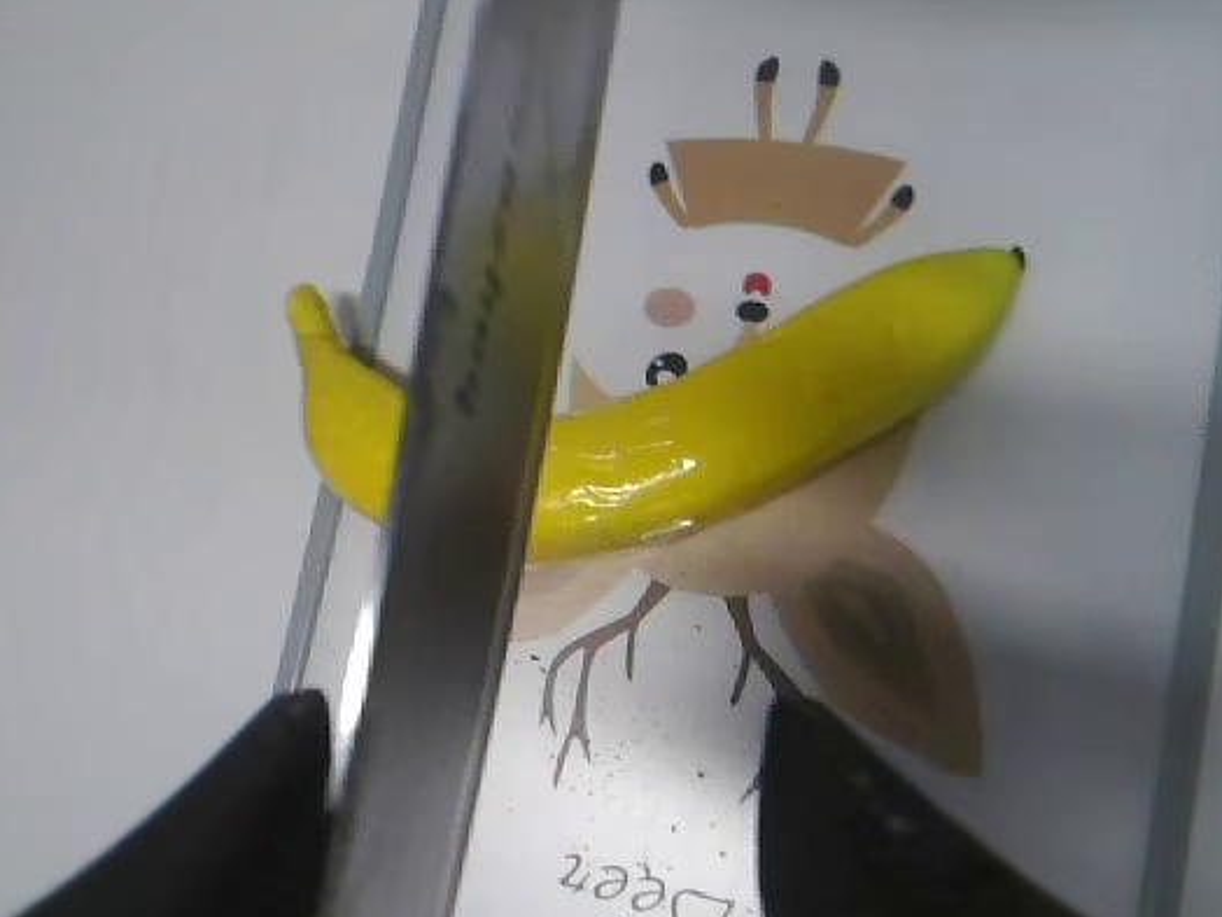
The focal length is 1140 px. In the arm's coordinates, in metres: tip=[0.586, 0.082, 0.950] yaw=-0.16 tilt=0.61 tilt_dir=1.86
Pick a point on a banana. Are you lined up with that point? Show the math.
Banana: at (754, 402)
Going straight down, the gripper lands at: (737, 734)
Error right in the picture ~ 0.009 m
Error up in the picture ~ 0.073 m
Picture right, in the arm's axes = (cos(yaw), sin(yaw)) = (cos(-0.16), sin(-0.16)) = (0.987, -0.159)
Picture up, in the arm's axes = (-sin(yaw), cos(yaw)) = (0.159, 0.987)
Move = error right * picture right + error up * picture up = 0.009 * (0.987, -0.159) + 0.073 * (0.159, 0.987) = (0.020, 0.071) m
Target = tip + move = (0.586, 0.082) + (0.020, 0.071) = (0.606, 0.153) m
Distance to move = sqrt(0.020**2 + 0.071**2) = 0.074 m
Lined up (within 0.02 m)? 0.074 >= 0.02, so no
